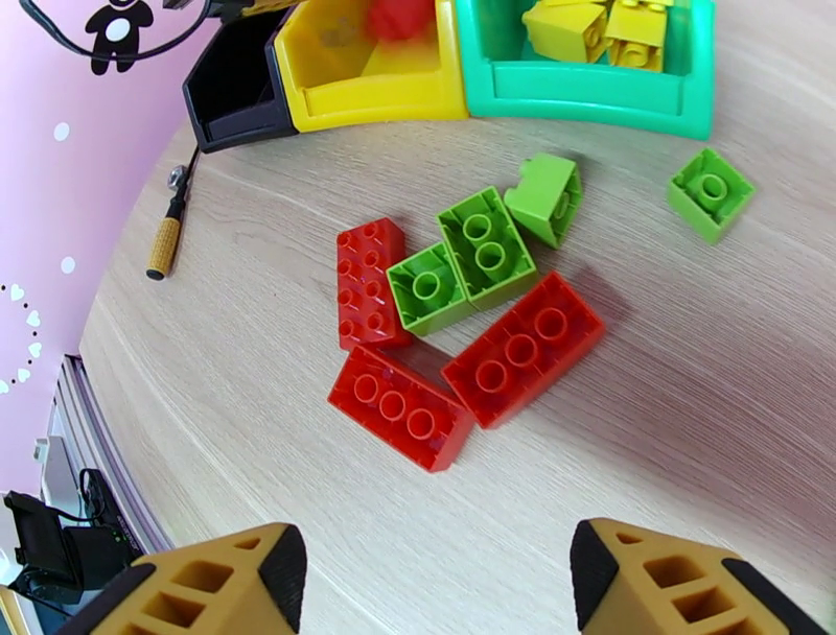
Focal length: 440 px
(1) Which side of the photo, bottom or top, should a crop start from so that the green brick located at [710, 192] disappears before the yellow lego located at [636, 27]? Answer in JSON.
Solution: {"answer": "bottom"}
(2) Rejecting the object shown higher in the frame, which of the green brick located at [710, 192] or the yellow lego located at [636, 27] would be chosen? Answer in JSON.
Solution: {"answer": "the green brick"}
